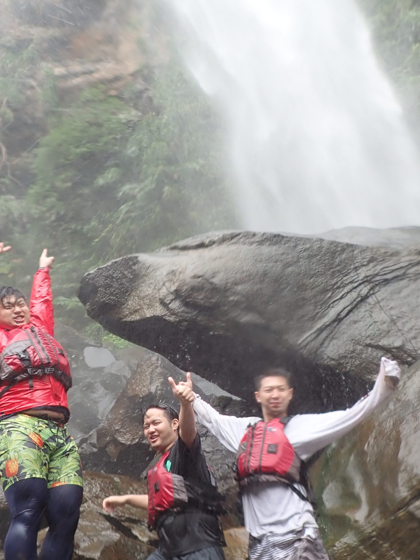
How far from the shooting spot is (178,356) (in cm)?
687

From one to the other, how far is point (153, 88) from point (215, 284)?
1425 centimetres

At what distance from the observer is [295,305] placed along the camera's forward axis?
6.30 meters

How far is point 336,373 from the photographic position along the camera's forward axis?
594 centimetres

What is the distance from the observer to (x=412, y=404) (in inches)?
174

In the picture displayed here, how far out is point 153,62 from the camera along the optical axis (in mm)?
19743

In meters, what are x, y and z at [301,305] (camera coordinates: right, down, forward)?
(0.98, 0.29, 6.29)

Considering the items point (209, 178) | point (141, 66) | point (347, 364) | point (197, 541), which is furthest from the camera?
point (141, 66)

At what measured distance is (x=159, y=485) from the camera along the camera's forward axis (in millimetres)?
3338

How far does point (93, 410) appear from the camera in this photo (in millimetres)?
10304

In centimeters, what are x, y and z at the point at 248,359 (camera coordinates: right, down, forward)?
(43, 92, 659)

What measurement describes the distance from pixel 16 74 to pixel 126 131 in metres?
4.57

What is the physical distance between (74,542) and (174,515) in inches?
40.8

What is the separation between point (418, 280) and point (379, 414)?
7.04 ft

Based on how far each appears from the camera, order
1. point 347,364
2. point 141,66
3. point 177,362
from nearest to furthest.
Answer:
point 347,364 < point 177,362 < point 141,66

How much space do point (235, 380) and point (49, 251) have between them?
11.3 m

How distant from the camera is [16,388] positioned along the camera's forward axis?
3.39 m

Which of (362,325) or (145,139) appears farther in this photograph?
(145,139)

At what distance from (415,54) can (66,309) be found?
11.4m

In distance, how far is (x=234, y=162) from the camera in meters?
16.2

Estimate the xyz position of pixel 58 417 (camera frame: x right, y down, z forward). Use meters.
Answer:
(-0.92, 0.84, 3.42)

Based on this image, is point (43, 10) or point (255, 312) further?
point (43, 10)

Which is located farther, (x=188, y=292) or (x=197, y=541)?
(x=188, y=292)
